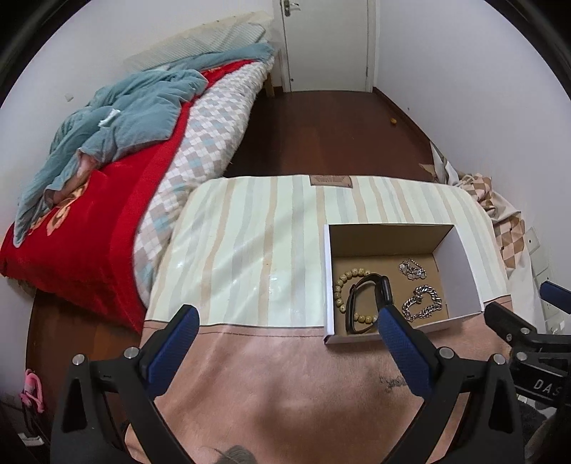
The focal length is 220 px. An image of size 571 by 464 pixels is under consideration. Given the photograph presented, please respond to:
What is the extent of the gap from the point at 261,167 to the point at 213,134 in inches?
25.60

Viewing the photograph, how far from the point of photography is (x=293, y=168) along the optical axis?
3.691 ft

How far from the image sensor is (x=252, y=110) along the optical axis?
1643 mm

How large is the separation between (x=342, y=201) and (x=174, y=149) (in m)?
0.411

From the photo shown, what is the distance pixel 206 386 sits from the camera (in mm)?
207

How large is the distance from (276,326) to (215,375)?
9.8 centimetres

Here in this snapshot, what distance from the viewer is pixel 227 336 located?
0.798 ft

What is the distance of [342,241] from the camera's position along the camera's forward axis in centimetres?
26.2

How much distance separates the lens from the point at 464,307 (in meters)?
0.195

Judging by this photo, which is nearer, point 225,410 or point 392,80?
point 225,410

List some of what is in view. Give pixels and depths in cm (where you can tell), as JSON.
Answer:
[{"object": "striped cloth", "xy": [257, 242], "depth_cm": 31.5}, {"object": "beaded bracelet", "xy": [343, 282]}, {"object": "chunky silver chain bracelet", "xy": [434, 294]}, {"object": "thin silver chain", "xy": [412, 270]}, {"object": "thin necklace", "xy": [393, 382]}, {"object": "open cardboard box", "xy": [460, 264], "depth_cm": 20.9}]

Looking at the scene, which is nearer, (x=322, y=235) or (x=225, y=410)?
(x=225, y=410)

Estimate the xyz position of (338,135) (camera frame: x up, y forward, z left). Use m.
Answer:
(0.704, 1.295, -0.340)

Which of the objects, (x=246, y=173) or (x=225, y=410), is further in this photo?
(x=246, y=173)

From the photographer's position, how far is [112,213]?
31.0 centimetres

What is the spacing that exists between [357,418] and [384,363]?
74 millimetres

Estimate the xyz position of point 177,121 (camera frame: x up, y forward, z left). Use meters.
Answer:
(0.350, 0.507, 0.318)

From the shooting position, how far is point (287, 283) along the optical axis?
11.00 inches
